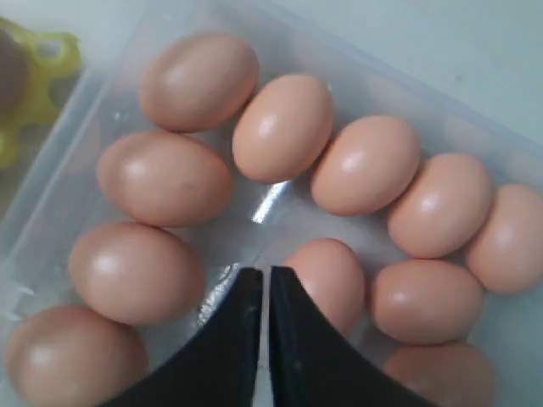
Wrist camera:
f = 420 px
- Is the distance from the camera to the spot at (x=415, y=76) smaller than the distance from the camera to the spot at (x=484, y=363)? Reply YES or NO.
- NO
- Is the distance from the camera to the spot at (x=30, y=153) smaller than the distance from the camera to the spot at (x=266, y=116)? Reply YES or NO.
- NO
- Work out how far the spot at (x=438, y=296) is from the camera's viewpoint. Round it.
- 19 centimetres
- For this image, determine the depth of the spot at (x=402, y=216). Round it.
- 20 centimetres
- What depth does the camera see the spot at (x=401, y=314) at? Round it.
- 19 centimetres
